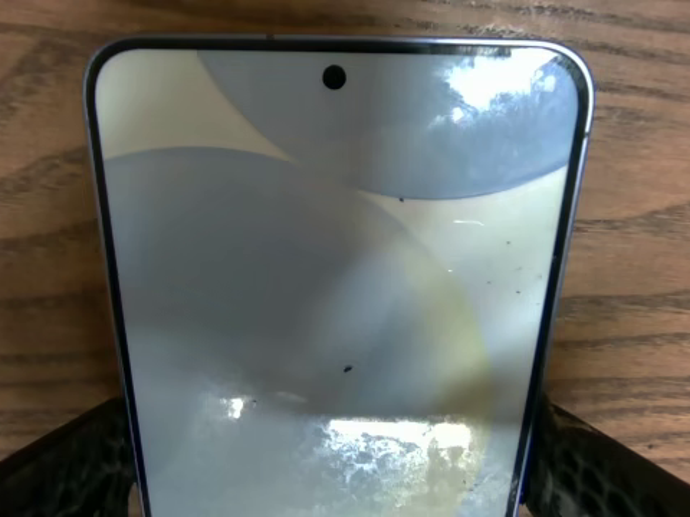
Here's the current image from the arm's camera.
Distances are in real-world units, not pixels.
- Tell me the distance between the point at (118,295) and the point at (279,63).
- about 4.5 centimetres
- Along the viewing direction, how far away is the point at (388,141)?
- about 6.8 centimetres
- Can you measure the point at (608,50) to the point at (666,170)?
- about 2.3 centimetres
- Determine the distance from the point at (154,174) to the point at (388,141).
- about 3.5 centimetres
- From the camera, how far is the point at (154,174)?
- about 7.0 centimetres
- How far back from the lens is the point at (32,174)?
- about 8.0 centimetres
